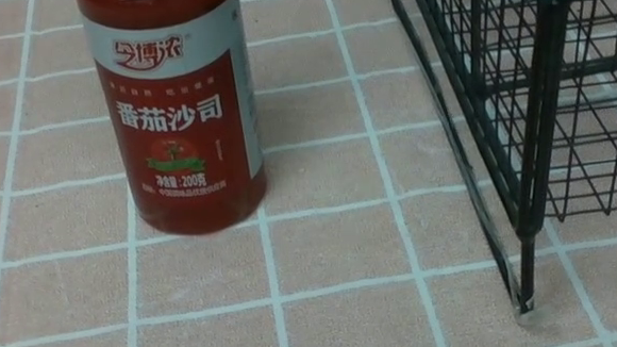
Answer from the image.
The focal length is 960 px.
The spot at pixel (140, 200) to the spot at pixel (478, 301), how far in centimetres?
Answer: 12.0 centimeters.
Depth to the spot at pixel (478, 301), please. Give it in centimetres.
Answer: 30.3 centimeters.
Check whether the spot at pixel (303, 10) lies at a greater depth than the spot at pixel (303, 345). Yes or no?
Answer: Yes.
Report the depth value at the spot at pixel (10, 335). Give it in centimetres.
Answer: 30.8 centimeters.
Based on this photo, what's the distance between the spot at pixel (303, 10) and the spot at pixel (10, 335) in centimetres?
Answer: 21.1 centimeters.
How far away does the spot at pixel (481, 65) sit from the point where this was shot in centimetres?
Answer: 32.0 centimeters.
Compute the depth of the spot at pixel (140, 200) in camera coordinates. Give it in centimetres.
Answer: 33.4 centimeters.
